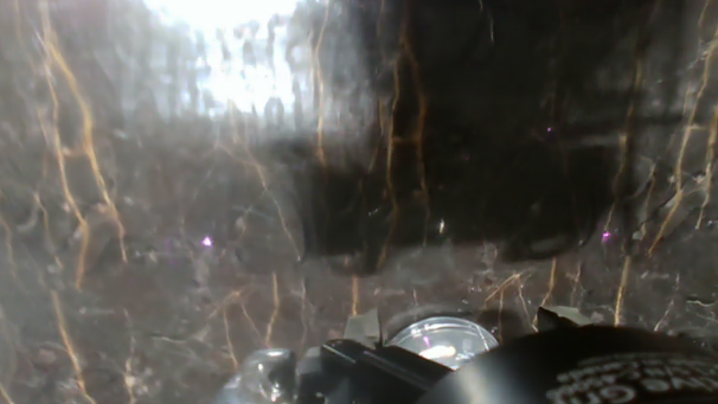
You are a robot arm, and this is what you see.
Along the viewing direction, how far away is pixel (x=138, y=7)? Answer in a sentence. I'd estimate 219 millimetres.
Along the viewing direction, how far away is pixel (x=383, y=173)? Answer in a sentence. I'd estimate 257 millimetres.
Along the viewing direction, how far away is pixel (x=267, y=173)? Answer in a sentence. I'd estimate 251 millimetres.
